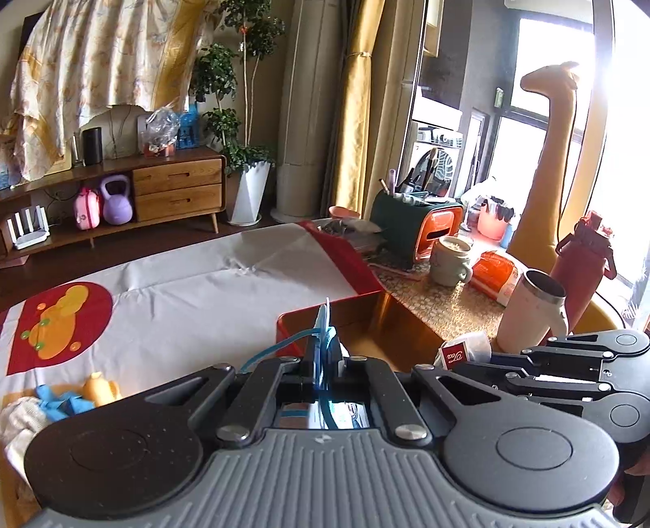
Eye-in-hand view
[request] Estimate how far from the lens the yellow plush near (100, 388) is. Use a full sentence.
[reply] From where the picture was taken, the yellow plush near (100, 388) is about 25.3 cm away.
[request] Estimate how far from the lens the red bottle near (581, 268) is. Use a full sentence.
[reply] From where the picture was taken, the red bottle near (581, 268) is about 36.2 cm away.
[request] Estimate how far from the lens the surface at (534, 128) is. Use a full sentence.
[reply] From where the picture was taken, the surface at (534, 128) is about 201.3 cm away.
